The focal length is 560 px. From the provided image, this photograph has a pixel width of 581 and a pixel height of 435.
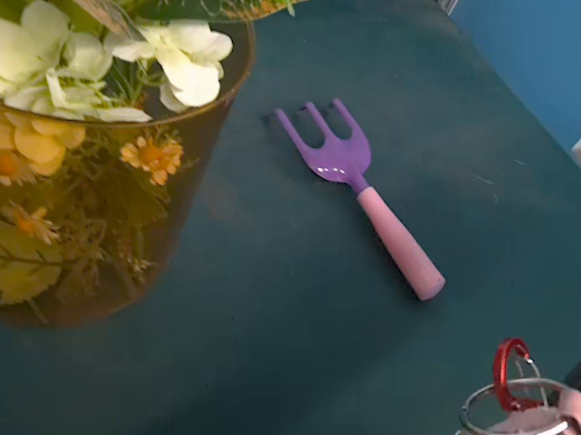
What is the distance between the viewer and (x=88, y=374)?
345 mm

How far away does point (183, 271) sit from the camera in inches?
15.60

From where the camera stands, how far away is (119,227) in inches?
11.85

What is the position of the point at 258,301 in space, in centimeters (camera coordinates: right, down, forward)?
(-1.8, 5.4, 40.2)

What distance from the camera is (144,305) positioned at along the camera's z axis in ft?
1.233

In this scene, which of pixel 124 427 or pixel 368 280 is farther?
pixel 368 280

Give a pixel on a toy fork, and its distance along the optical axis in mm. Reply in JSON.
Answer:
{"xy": [361, 196], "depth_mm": 469}

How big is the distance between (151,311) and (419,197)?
0.253 m

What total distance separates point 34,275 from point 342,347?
19.2 cm

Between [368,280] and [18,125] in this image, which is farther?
[368,280]

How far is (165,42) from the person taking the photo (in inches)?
9.50

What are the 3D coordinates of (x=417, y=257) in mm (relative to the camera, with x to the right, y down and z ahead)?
(103, 31, 440)

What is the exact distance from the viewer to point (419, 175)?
0.528 metres

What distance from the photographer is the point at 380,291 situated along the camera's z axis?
0.436 metres

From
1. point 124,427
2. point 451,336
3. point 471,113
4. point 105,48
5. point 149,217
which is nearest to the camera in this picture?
point 105,48

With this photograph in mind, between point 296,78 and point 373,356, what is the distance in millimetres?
266

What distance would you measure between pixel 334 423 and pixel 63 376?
0.517 ft

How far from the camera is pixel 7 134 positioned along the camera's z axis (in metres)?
0.242
